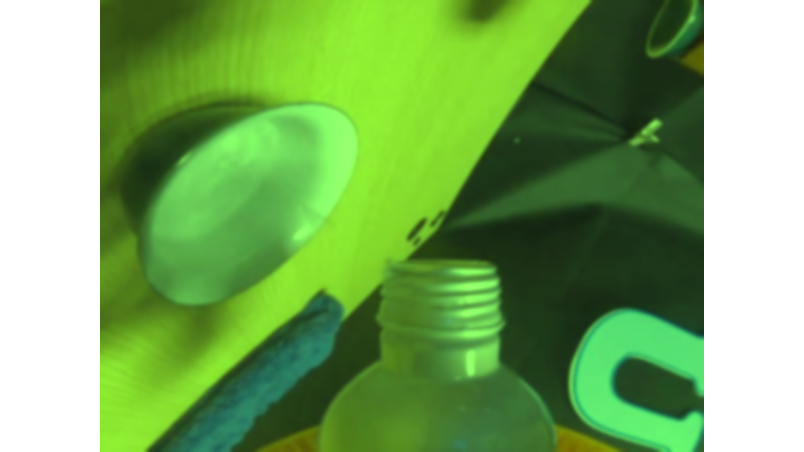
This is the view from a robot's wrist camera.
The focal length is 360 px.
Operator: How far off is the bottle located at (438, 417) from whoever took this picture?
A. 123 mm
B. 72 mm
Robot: B
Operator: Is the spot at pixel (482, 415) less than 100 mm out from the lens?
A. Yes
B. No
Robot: A
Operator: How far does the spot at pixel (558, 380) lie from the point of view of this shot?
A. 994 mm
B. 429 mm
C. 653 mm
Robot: B
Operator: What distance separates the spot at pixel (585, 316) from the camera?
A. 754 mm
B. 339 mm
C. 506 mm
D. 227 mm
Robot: C
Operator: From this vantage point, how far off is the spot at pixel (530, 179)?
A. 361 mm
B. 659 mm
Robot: B
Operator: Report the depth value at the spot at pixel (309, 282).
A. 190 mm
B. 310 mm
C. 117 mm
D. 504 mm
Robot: B
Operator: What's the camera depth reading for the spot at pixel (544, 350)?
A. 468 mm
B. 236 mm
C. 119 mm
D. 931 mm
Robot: A
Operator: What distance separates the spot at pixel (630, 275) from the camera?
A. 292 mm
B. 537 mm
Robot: B
